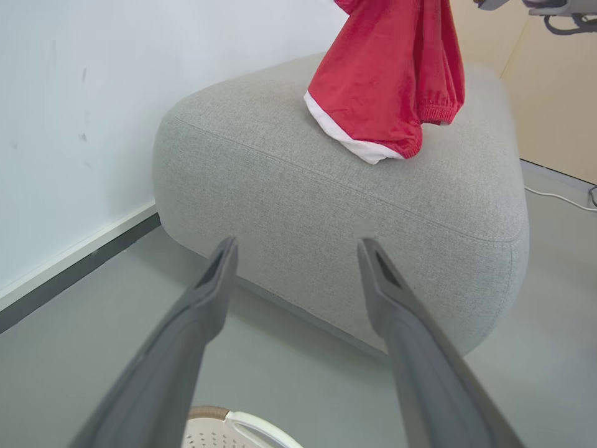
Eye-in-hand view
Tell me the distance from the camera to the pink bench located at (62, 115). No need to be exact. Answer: I can't tell, because I don't see any pink bench.
